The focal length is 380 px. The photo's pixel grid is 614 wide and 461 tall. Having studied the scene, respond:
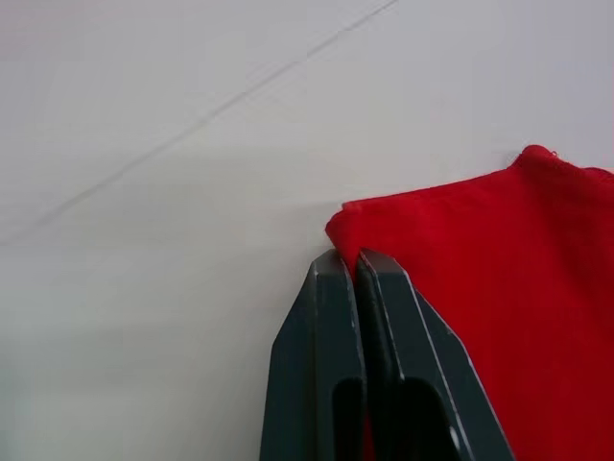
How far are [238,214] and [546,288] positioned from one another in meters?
0.092

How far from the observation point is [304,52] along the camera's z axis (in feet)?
0.563

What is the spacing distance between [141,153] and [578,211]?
144 mm

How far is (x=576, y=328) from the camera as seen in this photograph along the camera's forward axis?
9.7cm

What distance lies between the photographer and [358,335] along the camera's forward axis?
6.1 cm

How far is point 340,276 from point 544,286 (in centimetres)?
6.6

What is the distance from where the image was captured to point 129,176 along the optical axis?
131mm

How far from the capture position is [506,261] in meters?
0.105

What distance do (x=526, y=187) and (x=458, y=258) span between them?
36 mm

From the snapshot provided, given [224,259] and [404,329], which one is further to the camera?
[224,259]

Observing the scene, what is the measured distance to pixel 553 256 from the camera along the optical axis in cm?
10.7

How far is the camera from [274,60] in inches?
6.61

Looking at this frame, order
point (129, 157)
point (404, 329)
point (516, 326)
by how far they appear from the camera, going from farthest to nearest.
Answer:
point (129, 157) → point (516, 326) → point (404, 329)

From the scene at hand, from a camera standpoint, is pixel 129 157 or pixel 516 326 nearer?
pixel 516 326

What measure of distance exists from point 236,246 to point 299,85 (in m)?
0.080

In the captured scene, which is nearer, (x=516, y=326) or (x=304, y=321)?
(x=304, y=321)

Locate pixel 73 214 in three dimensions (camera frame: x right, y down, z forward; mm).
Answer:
(-77, -5, 123)

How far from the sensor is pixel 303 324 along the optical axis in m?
0.066

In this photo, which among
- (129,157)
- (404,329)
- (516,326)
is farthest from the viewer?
(129,157)

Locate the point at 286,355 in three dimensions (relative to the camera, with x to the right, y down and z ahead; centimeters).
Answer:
(-0.3, 2.1, 6.2)

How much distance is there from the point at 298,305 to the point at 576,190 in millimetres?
95

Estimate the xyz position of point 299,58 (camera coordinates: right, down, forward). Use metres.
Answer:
(-0.003, -0.077, 0.169)

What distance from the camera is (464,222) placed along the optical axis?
11.0 cm
